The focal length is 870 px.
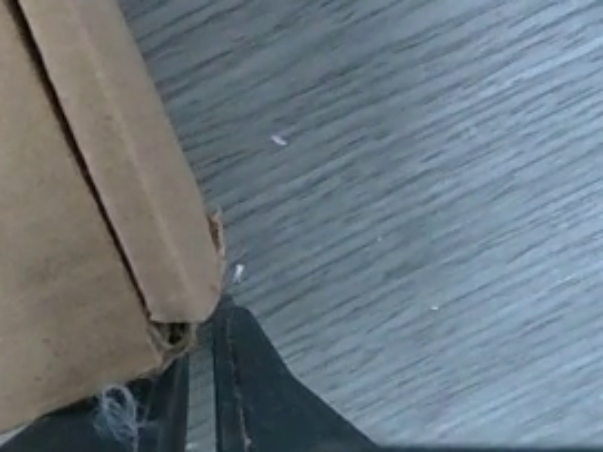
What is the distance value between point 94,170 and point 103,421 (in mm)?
32

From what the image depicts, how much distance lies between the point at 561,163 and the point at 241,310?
60 millimetres

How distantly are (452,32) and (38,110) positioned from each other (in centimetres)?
7.4

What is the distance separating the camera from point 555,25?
0.488 feet

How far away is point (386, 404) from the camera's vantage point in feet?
0.513

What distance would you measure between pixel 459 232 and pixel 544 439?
0.132 feet

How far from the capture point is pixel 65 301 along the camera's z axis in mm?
108

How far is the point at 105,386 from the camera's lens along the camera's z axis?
0.100 metres

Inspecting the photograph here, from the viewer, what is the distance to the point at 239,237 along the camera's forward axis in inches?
5.89

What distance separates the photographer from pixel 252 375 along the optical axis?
10.9 cm

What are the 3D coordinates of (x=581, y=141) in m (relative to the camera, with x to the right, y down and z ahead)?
(0.047, -0.014, 0.152)

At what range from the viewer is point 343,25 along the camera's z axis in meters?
0.146

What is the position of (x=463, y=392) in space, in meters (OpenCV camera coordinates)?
(0.028, 0.029, 0.157)

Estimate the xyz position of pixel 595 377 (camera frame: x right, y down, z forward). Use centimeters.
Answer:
(5.1, 2.6, 15.8)

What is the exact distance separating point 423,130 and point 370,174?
0.012 m

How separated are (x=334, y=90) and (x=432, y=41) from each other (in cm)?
1.8

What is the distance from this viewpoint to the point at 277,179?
5.86 inches

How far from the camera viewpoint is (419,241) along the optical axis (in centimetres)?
15.2
